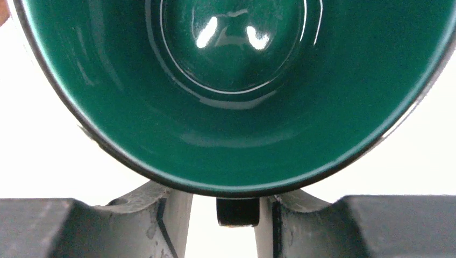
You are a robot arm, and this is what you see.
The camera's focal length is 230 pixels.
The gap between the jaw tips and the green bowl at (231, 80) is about 0.051 metres.
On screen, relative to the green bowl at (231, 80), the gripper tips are lower.
